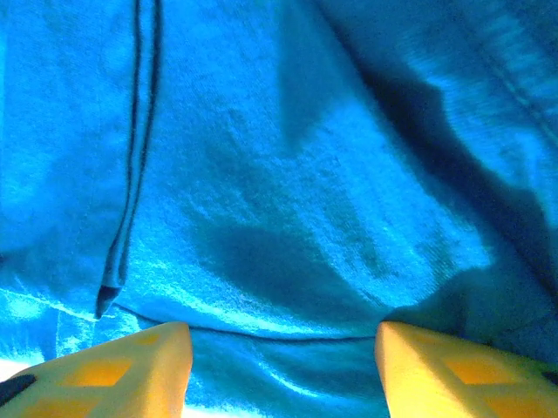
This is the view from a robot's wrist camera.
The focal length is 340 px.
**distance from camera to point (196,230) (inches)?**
3.8 inches.

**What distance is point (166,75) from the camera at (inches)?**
3.4 inches.

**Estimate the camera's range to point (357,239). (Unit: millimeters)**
83 millimeters.

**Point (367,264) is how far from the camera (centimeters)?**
8.3 centimeters.

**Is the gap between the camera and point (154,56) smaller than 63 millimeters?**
No.

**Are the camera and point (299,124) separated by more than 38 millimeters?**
Yes.

